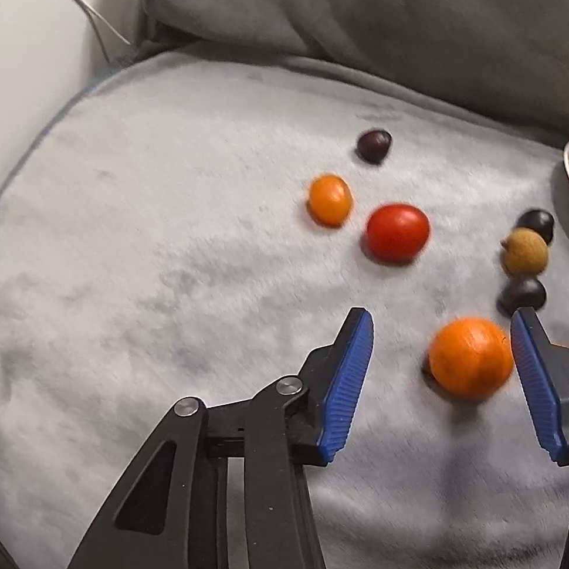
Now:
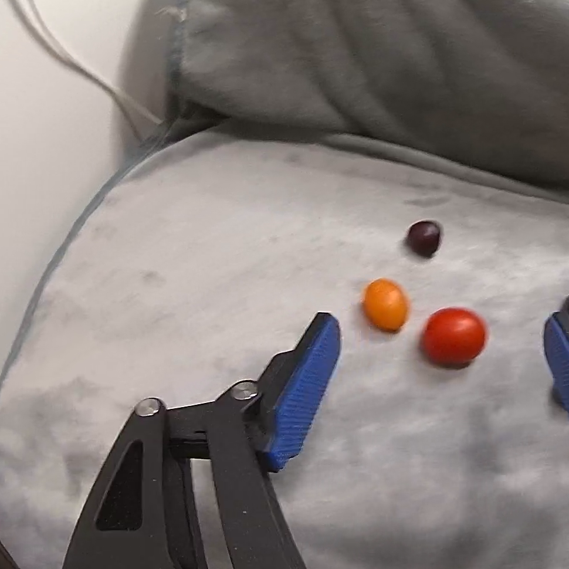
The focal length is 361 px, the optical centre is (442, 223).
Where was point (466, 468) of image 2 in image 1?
[405, 368]
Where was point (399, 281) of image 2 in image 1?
[345, 180]
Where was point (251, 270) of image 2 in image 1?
[202, 168]
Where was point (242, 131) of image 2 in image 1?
[207, 53]
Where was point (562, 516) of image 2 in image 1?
[511, 432]
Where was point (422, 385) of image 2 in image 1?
[361, 278]
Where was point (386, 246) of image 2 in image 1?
[335, 151]
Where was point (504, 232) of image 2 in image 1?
[455, 152]
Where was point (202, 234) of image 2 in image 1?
[158, 138]
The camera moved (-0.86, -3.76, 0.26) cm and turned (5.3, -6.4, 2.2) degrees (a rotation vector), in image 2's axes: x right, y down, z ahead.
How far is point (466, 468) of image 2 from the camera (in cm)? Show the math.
In image 1: (405, 368)
Lens distortion: too large to triangulate
Depth ≈ 14.2 cm
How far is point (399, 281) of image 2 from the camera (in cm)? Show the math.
In image 1: (345, 180)
Lens distortion: small
Without the rotation = (345, 180) rotated by (-5.3, 6.4, -2.2) degrees = (387, 217)
Disparity in y = 217 - 281 = -64 px
Pixels from centre = 217 - 223 = -6 px
Depth = (focal length × move down - pixels from centre × move ahead) / disparity = (361 × (-3.76) - (-6) × 0.26) / (-64) = (-1357.36 - (-1.56)) / (-64) = -1355.8 / (-64) = 21.2 cm
